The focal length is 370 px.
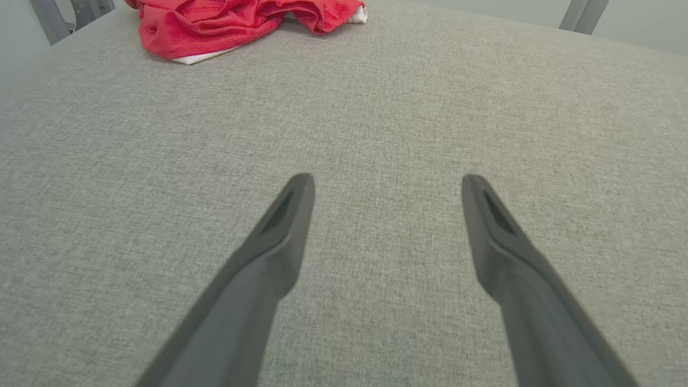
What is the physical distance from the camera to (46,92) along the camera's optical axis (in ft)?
0.771

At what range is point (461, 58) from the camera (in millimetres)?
288

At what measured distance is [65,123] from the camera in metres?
0.216

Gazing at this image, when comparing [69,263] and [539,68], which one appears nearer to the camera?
[69,263]

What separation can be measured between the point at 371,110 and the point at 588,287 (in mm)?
152

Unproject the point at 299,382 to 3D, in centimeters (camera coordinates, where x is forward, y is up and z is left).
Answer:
(14.2, -6.9, 1.6)

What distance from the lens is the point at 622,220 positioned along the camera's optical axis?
18.7cm

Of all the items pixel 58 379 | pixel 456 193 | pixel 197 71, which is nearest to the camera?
pixel 58 379

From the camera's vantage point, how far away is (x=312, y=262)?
6.61 inches

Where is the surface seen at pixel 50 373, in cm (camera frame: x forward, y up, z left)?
(14.1, -6.5, 10.6)

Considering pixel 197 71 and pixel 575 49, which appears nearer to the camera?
pixel 197 71

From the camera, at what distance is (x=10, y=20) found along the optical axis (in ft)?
1.984

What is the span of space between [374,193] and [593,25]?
2.380 ft

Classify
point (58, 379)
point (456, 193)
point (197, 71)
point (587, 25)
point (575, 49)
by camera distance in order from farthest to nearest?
point (587, 25), point (575, 49), point (197, 71), point (456, 193), point (58, 379)

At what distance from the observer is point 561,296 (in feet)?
0.224

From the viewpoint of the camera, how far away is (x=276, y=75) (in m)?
0.253

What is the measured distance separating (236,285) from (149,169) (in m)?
0.147

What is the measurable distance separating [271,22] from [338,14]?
57 mm

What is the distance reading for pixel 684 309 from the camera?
158 mm

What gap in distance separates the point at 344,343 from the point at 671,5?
0.858 m

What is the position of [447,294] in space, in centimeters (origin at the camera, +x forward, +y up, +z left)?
(16.1, -4.4, -4.5)

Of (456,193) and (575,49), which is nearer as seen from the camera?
(456,193)

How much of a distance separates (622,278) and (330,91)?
194 millimetres
